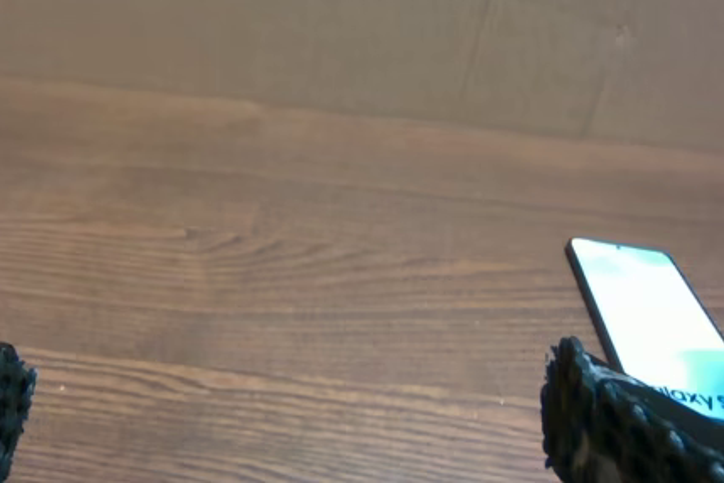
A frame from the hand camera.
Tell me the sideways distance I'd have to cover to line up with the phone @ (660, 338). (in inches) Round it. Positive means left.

-9

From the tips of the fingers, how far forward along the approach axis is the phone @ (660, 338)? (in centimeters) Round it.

19

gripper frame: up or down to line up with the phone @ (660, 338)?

down

